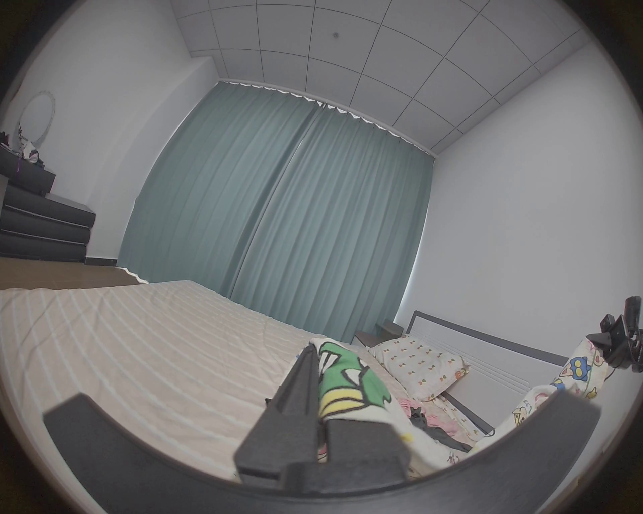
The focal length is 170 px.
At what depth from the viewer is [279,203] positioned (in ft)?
5.378

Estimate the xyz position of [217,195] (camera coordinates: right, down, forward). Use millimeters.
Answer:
(-1059, -623, 1569)

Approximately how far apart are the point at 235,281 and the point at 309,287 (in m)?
0.715

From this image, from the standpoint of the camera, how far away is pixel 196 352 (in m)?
0.525

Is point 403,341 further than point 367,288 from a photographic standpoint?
No

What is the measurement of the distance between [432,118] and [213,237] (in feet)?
8.947

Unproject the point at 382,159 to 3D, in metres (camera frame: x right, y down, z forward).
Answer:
(0.740, -1.151, 1.832)

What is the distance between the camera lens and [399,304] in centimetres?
175.3

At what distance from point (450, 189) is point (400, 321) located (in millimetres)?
1491

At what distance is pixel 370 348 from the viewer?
50.71 inches

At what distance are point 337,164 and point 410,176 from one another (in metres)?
0.932

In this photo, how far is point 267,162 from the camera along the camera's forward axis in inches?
64.85

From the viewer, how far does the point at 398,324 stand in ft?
5.343

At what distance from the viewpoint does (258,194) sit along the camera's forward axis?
1.614 m

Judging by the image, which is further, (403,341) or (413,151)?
(413,151)

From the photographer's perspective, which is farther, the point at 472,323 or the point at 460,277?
the point at 460,277

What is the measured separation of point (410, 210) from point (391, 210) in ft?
0.844

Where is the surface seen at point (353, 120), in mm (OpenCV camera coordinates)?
(423, -1729, 1829)

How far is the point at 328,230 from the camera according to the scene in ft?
5.531

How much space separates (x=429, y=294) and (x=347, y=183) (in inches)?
53.62

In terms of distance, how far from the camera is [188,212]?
1523 millimetres

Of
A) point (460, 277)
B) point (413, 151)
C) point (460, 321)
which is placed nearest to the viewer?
point (460, 321)

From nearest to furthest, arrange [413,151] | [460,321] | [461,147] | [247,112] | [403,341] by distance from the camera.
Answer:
[460,321], [403,341], [461,147], [247,112], [413,151]
